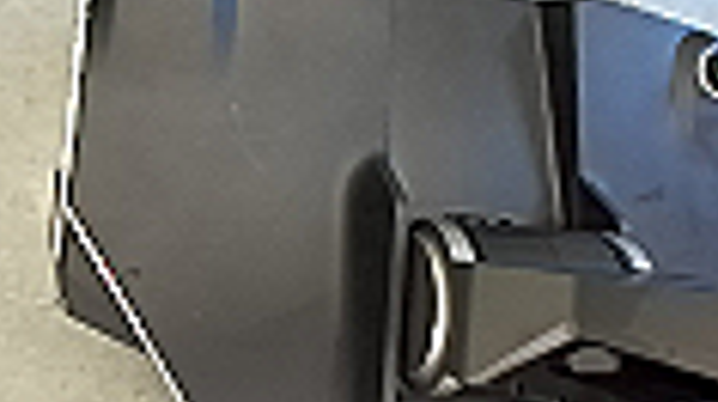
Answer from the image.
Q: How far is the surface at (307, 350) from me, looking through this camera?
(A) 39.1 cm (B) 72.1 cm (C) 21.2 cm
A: (A)
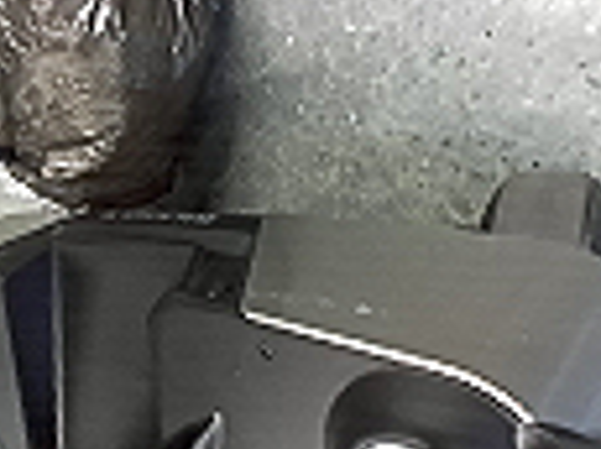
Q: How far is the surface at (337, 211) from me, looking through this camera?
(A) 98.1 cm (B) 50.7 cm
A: (B)
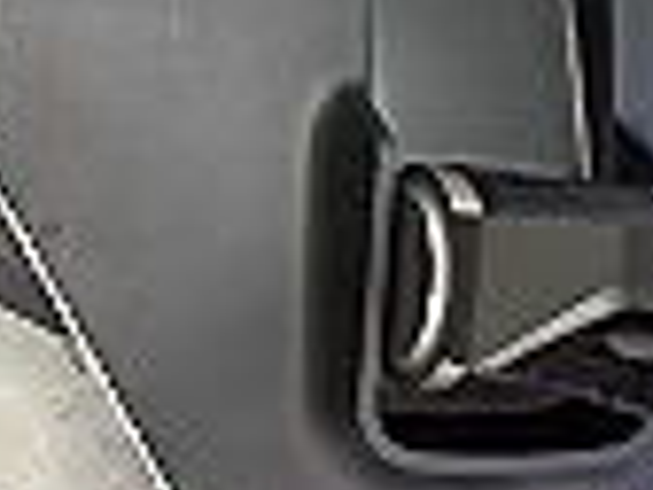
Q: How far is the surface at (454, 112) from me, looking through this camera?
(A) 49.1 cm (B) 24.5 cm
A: (A)
